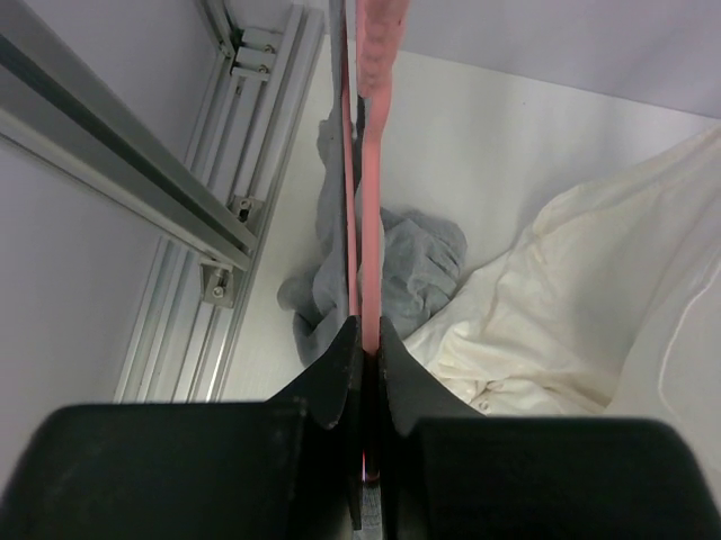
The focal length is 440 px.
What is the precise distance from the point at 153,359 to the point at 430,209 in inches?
14.40

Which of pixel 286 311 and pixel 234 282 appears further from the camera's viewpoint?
pixel 286 311

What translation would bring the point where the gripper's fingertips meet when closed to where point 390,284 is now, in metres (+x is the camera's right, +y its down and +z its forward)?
(0.023, -0.006, 0.298)

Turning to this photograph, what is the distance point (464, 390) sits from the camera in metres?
0.444

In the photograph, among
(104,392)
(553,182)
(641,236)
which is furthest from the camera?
(553,182)

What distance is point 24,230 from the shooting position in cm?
33.7

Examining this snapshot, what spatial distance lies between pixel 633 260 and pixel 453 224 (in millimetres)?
189

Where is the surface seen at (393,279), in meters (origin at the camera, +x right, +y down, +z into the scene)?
(0.028, 0.009, 0.446)

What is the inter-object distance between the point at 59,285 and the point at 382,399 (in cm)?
41.4

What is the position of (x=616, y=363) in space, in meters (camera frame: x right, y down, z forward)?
(0.274, 0.102, 0.477)

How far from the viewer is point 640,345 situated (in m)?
0.348

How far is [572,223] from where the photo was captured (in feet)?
1.460

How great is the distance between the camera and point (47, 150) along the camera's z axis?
0.176m

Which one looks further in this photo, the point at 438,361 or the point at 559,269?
the point at 559,269

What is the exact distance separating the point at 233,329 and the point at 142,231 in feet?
0.523

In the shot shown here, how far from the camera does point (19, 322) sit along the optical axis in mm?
352

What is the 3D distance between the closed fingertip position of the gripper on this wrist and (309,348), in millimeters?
331

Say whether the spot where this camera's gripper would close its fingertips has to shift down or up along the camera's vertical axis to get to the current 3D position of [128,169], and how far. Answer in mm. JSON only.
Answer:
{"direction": "up", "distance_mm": 71}

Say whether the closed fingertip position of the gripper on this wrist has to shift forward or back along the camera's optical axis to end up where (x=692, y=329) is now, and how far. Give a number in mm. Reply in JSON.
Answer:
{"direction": "forward", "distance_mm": 157}

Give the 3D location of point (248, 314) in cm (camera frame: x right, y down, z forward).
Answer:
(-13.3, 4.9, 49.6)

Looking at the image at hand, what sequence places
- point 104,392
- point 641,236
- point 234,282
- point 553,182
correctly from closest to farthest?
point 641,236
point 234,282
point 104,392
point 553,182

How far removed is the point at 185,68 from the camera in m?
0.509

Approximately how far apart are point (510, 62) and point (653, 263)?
30.5cm

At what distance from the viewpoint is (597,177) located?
533mm

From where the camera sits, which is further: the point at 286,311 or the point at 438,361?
the point at 286,311

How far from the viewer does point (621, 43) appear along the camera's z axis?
46.6 centimetres

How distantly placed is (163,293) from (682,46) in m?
0.629
